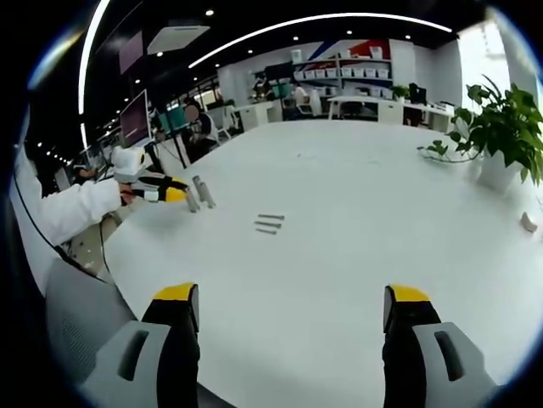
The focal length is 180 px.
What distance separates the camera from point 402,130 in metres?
0.70

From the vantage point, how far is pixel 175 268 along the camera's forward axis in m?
0.27

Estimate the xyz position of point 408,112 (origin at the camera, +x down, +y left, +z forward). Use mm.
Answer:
(-1838, -2409, 2475)

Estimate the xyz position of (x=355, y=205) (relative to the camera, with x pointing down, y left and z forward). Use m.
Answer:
(-0.007, -0.136, 0.321)

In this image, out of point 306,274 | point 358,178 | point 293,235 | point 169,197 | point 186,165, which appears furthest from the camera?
point 186,165

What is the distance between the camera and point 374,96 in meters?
3.66

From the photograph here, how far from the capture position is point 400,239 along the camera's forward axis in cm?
23.7

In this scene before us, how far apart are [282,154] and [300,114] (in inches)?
152.57

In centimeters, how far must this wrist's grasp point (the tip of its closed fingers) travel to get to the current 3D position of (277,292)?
9.8

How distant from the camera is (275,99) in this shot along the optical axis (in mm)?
3550

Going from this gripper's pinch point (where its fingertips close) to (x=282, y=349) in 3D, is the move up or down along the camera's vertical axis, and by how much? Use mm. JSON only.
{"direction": "down", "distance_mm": 90}

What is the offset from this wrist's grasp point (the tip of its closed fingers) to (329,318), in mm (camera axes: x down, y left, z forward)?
(62, -49, 48)

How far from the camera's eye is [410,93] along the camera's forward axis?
2010 millimetres

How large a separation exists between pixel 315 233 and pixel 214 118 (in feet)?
8.99

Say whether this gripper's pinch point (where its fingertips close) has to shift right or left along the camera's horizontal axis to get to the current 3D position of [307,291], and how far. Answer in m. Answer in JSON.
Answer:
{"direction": "right", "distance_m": 0.027}

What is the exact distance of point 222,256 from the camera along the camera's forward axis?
276 mm

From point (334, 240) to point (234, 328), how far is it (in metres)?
0.19

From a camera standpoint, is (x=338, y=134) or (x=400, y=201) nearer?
(x=400, y=201)

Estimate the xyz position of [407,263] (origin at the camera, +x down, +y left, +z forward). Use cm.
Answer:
(7.6, -17.6, 20.2)

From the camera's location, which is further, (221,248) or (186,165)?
(186,165)

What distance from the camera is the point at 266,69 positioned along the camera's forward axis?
3052 millimetres

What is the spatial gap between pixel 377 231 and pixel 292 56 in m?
5.72

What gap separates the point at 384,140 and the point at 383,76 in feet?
15.28

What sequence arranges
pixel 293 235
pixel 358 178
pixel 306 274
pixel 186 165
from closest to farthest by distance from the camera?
pixel 306 274 < pixel 293 235 < pixel 358 178 < pixel 186 165

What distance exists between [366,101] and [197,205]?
3035mm

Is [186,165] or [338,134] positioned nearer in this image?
[338,134]

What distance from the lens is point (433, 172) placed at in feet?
1.20
